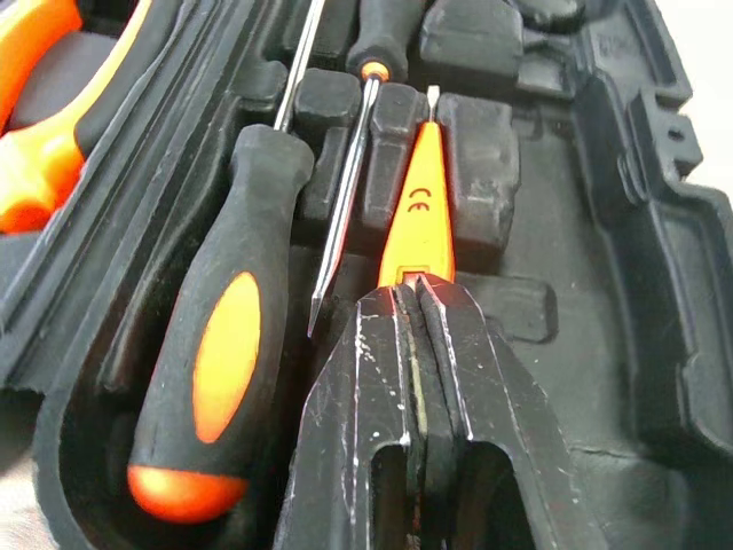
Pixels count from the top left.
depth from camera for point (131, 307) 3.7 in.
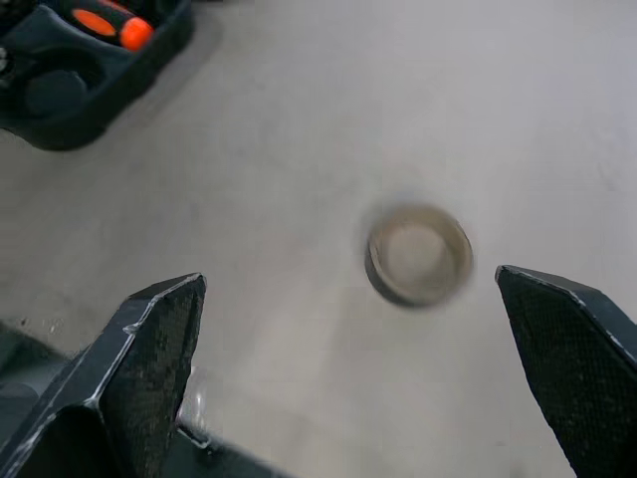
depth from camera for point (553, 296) 3.1 in.
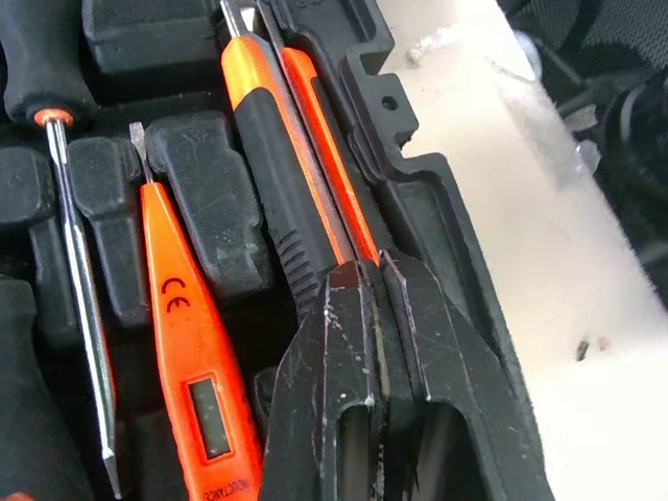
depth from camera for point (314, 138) 4.5 in.
